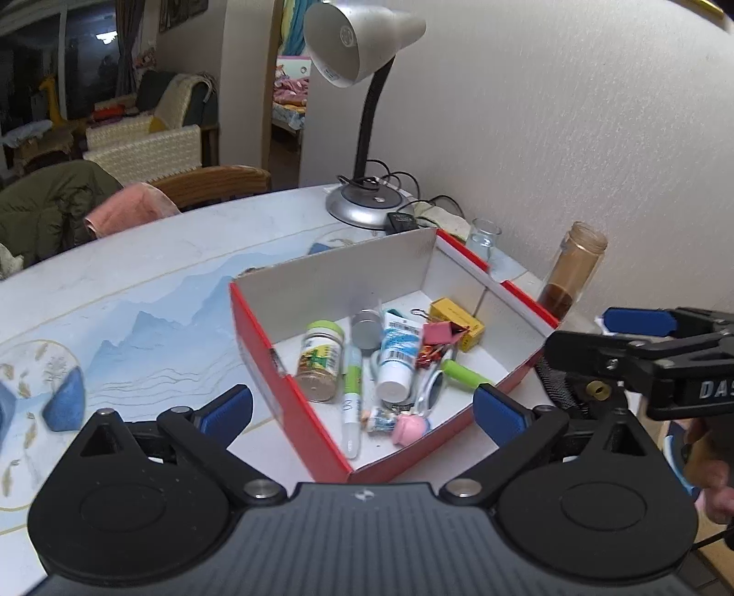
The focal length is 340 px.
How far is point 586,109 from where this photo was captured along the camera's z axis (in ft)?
1.502

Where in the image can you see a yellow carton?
[457,317]

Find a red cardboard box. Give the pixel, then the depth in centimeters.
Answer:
(294, 404), 24.6 centimeters

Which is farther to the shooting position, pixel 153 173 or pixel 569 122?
pixel 153 173

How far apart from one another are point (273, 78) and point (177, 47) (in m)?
1.349

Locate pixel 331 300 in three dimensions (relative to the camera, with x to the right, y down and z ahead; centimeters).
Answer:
(-3.8, -0.6, 41.3)

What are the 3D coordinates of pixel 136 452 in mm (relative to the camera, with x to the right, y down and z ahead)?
(-56, 36, 66)

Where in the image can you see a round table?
(138, 284)

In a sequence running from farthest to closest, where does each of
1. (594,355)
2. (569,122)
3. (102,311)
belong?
(569,122)
(102,311)
(594,355)

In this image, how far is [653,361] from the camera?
0.103 meters

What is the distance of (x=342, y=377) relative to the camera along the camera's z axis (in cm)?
37.1

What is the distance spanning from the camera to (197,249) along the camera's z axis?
0.516m

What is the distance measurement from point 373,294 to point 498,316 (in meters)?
0.165

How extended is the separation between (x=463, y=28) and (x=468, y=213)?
0.454 meters

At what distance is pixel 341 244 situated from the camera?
1.915ft

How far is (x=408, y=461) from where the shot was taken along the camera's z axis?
0.889ft

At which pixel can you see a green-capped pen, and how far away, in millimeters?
[352, 399], 337 millimeters

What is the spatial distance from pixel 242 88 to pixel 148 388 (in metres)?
2.036

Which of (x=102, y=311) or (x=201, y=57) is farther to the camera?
(x=201, y=57)

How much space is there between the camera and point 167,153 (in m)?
1.539

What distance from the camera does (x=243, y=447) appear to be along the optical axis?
0.298 metres

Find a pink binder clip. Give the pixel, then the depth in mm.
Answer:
[438,333], 390 mm

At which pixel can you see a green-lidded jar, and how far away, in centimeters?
[321,360], 33.7 centimeters
